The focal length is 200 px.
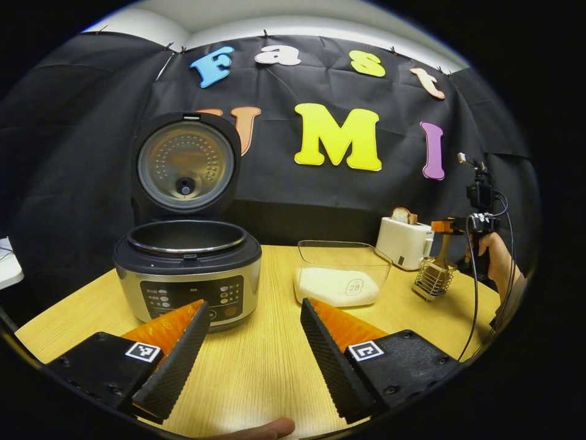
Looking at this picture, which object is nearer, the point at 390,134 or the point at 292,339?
the point at 292,339

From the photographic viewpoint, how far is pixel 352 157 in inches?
25.84

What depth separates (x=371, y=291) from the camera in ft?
1.050

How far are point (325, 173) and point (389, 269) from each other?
45.8cm

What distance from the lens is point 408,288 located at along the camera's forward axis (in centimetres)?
39.5

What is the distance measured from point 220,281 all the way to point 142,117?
0.966m

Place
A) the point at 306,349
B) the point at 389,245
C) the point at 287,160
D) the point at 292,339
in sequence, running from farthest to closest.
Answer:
the point at 287,160 > the point at 389,245 > the point at 292,339 > the point at 306,349

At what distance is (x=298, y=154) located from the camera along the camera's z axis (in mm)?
666

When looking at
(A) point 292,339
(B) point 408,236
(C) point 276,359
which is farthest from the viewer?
(B) point 408,236

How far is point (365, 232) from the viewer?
723mm

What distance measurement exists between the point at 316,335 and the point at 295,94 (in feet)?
2.768

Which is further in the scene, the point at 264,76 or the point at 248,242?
the point at 264,76

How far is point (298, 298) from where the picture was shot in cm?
33.8

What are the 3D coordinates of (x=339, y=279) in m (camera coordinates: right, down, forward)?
(0.081, 0.113, 0.308)

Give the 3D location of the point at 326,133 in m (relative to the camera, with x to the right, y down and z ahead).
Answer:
(0.135, -0.360, 0.647)

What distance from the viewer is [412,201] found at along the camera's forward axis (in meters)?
0.671

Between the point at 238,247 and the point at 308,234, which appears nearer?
the point at 238,247

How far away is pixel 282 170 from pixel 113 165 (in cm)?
71.5

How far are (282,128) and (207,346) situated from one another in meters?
0.754

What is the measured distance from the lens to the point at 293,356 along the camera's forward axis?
19.0 centimetres

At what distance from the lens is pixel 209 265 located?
17.9 cm

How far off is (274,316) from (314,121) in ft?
2.321

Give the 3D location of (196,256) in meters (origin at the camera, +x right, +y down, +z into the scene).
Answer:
(-0.103, 0.046, 0.186)
